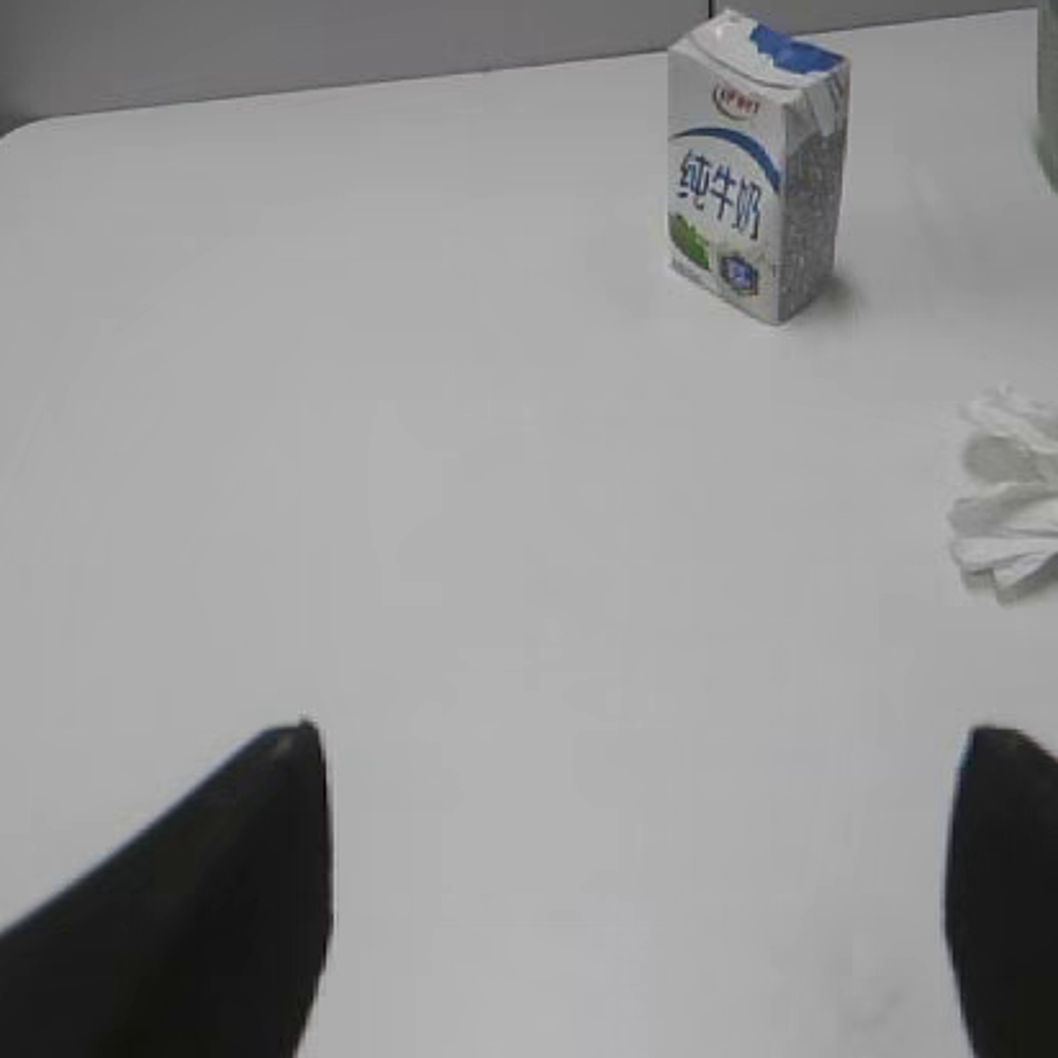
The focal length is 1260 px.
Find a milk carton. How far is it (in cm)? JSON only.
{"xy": [756, 98], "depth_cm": 45.0}
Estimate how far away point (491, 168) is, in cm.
61.5
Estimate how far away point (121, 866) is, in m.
0.09
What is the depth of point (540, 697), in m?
0.40
